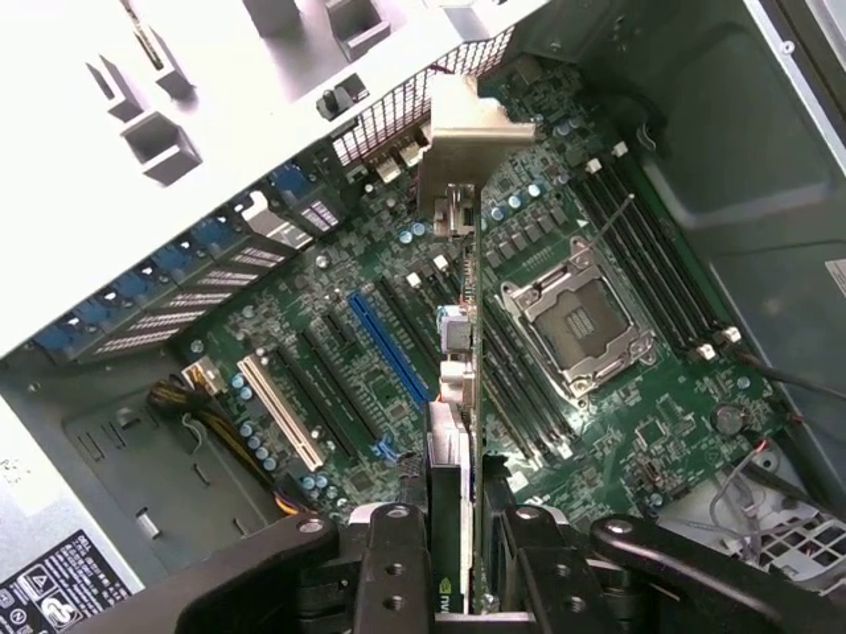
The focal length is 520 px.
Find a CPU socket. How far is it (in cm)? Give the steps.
Location: (583, 324)
Edge pixels: (550, 271), (614, 375)
Apparent size = √((614 - 550)² + (375 - 271)²) = 122 px
Real size ≈ 8.2 cm
Distance = focal length · real size / apparent size = 520 · 8.2 / 122 = 35.0 cm
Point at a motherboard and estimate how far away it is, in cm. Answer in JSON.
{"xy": [617, 406], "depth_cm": 35.4}
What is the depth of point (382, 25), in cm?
31.3
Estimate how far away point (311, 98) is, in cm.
19.3
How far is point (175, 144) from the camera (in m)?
0.336
